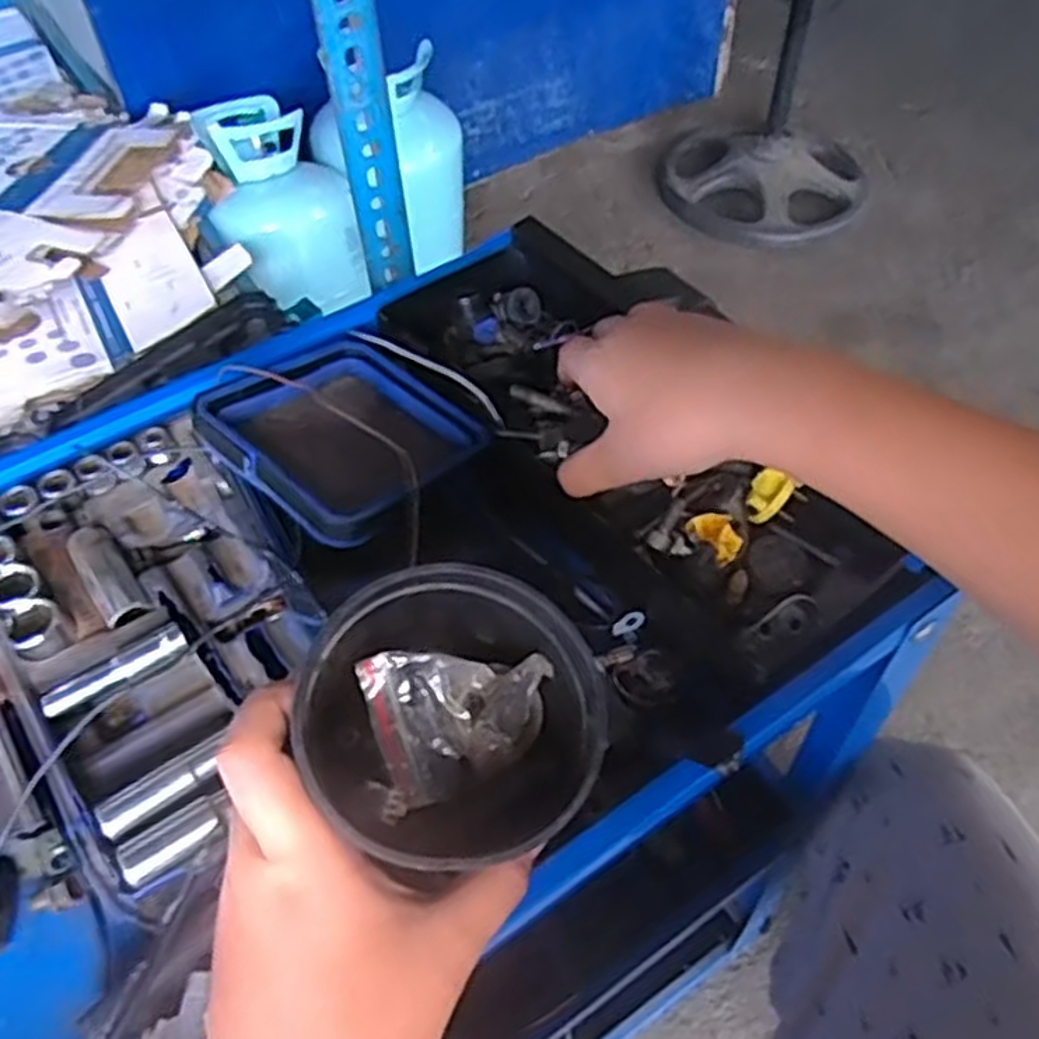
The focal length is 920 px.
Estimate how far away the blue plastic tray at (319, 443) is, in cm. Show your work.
Edges: (204, 393), (371, 535)
Physical size ≈ 11.3 cm
Apparent size = √((371 − 204)² + (535 − 393)²) = 219 px
Distance from the camera = focal length × physical size ÷ apparent size = 920 × 11.3 ÷ 219 = 47.5 cm
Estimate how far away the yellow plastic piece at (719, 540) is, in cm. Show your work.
Edges: (692, 516), (738, 559)
Physical size ≈ 3.0 cm
Apparent size = √((738 − 692)² + (559 − 516)²) = 63 px
Distance from the camera = focal length × physical size ÷ apparent size = 920 × 3.0 ÷ 63 = 43.8 cm
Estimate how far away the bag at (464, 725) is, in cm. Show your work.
Edges: (355, 676), (552, 676)
Physical size ≈ 7.6 cm
Apparent size = 552 − 355 = 197 px
Distance from the camera = focal length × physical size ÷ apparent size = 920 × 7.6 ÷ 197 = 35.5 cm
